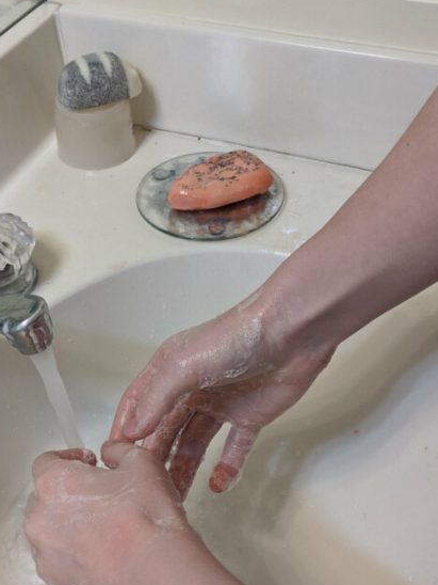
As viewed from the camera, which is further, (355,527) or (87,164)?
(87,164)

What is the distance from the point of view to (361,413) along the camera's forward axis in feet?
1.75

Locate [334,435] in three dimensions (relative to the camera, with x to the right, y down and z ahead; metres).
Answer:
(0.08, 0.10, 0.54)

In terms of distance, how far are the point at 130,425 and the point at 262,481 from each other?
0.45 ft

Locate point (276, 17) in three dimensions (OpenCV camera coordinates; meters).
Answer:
(0.04, -0.21, 0.59)

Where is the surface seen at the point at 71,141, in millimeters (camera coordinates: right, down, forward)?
(-123, -125, 620)

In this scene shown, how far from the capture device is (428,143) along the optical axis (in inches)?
14.8

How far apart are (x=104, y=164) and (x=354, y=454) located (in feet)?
1.03

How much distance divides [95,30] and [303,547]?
1.48ft

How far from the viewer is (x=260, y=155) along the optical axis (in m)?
0.64

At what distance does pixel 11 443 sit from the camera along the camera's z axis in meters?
0.53

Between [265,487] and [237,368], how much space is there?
0.43ft

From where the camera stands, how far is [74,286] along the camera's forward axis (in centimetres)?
54

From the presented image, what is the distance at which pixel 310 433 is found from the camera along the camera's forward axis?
1.81 feet

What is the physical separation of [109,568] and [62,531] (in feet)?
0.13

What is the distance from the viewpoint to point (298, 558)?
19.3 inches

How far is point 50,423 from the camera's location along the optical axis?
1.86ft

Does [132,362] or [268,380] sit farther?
[132,362]

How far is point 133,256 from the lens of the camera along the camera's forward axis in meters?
0.56

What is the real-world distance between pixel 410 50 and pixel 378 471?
0.30 metres
